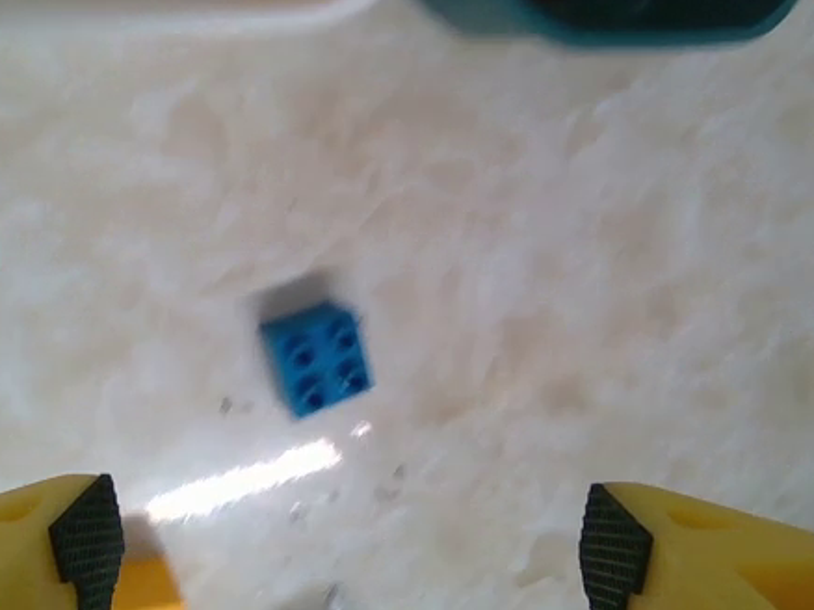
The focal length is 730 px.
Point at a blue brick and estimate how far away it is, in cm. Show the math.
Pixel: (316, 358)
Edges: (302, 308), (333, 404)
Size in the image = sqrt((333 - 302)**2 + (404 - 308)**2) = 101 px
Actual size ~ 3.5 cm
Distance from the camera = focal length * actual size / size in the image = 730 * 3.5 / 101 = 25.3 cm
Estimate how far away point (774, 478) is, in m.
0.409
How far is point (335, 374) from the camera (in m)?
0.256
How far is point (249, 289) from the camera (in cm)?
26.1
